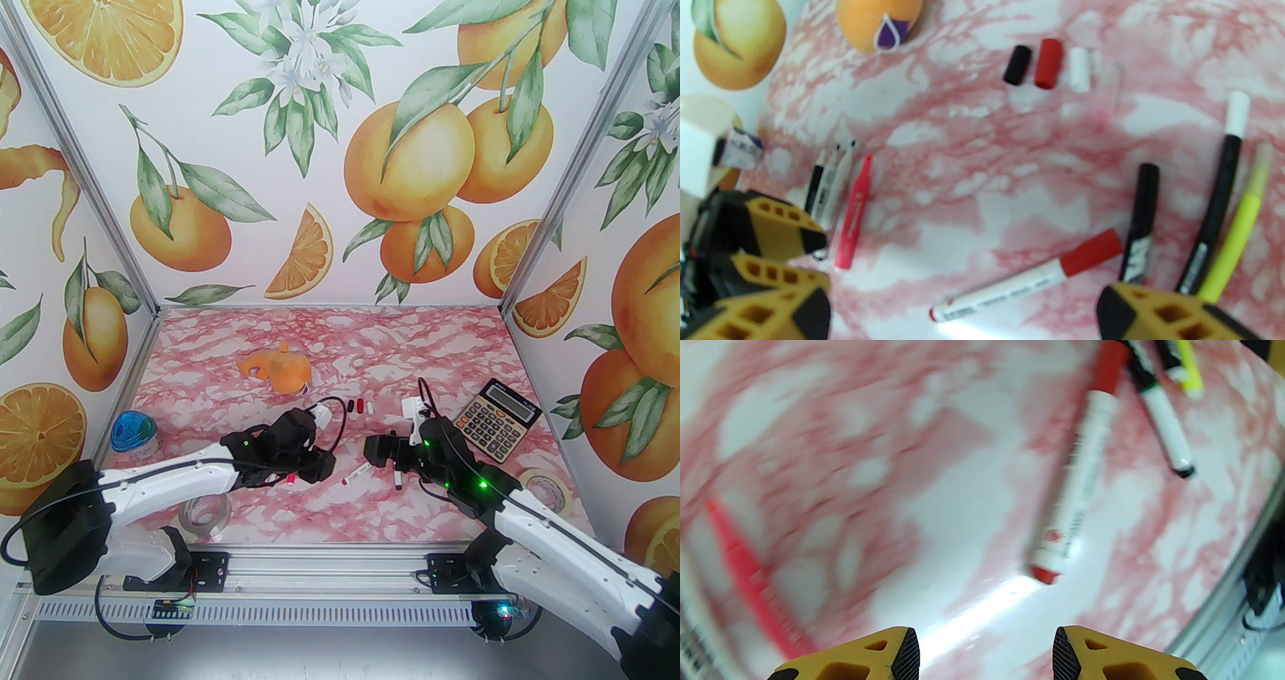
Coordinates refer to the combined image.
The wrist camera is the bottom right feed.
distance from fingertips to the red pen located at (1080,471): 11.2 cm
